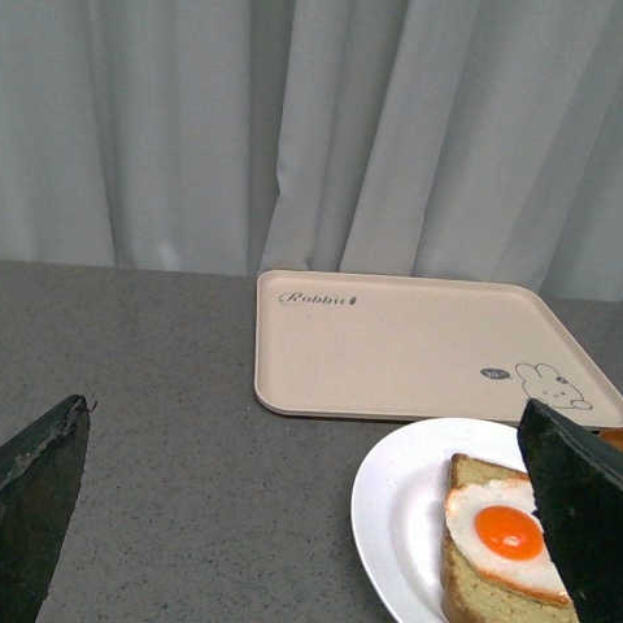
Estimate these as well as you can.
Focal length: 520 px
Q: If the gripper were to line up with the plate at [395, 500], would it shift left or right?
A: Right.
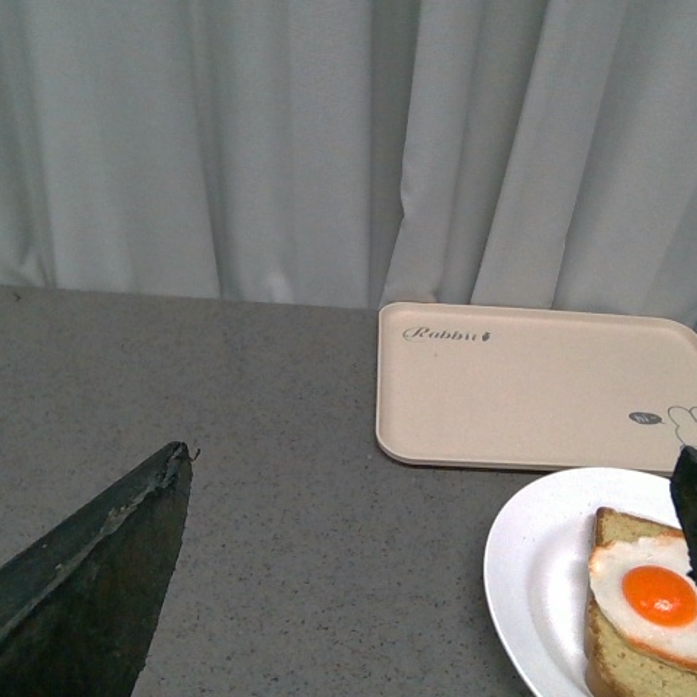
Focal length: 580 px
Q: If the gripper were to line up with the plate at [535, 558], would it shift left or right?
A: Right.
